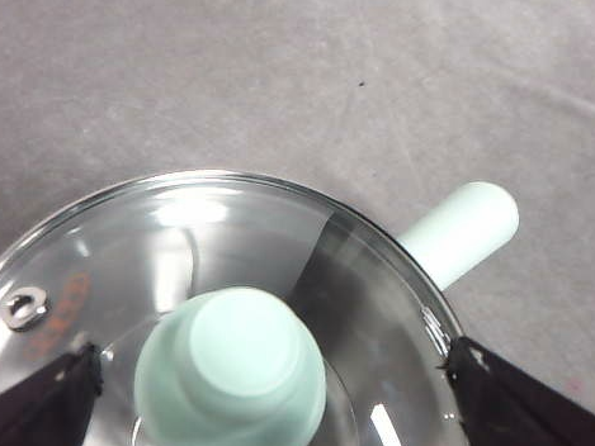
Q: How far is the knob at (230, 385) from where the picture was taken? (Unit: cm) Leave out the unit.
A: 12.9
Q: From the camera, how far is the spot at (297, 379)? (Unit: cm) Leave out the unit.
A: 13.6
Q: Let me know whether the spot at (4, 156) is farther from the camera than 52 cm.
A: no
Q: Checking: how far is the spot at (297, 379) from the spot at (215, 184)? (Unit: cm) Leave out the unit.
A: 8.9
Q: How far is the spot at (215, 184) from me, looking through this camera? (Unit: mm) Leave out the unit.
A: 203
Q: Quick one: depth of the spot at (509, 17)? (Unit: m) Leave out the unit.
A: 0.538
